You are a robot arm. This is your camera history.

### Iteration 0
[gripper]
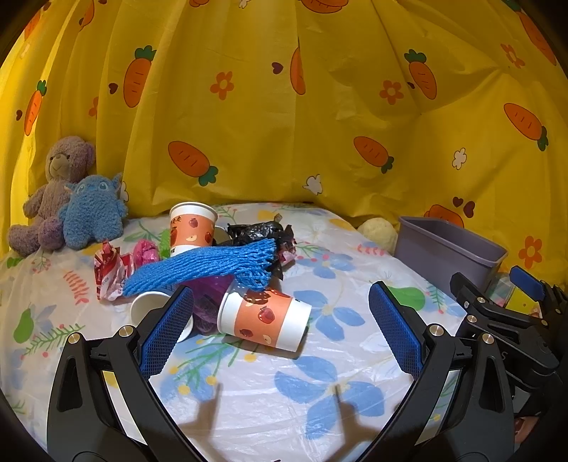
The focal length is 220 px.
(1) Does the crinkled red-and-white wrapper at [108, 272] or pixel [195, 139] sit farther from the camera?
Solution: pixel [195, 139]
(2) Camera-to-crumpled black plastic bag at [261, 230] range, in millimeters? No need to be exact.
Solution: approximately 310 mm
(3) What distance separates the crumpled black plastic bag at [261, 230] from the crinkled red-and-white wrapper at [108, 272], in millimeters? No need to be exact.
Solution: approximately 229 mm
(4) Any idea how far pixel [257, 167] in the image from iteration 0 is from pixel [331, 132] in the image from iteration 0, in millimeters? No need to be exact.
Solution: approximately 247 mm
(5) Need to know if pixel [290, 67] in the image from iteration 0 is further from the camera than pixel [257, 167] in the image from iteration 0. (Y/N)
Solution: N

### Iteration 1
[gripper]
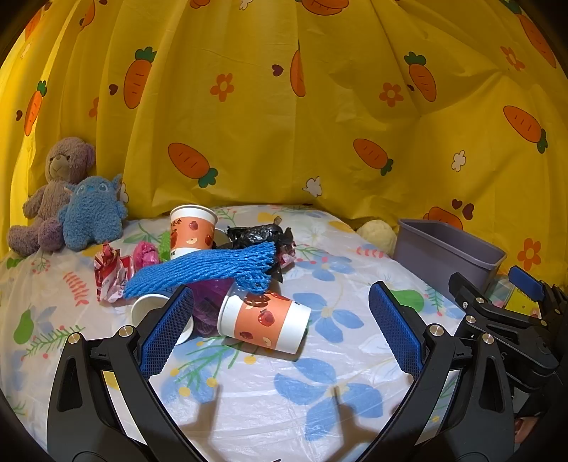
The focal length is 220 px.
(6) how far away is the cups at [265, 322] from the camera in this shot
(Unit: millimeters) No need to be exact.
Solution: approximately 184 mm
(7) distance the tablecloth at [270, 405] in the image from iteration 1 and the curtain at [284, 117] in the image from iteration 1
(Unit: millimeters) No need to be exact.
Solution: approximately 523 mm
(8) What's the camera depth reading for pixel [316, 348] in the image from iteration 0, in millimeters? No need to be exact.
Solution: approximately 204 mm
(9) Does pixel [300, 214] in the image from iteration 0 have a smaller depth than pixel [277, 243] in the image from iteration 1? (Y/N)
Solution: N
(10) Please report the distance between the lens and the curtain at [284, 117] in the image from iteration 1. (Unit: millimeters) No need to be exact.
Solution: approximately 462 mm
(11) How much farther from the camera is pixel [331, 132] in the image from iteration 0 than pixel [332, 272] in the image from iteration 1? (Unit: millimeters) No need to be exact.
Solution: 230 mm
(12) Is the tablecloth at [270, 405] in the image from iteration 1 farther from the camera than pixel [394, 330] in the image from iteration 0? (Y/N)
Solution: Y
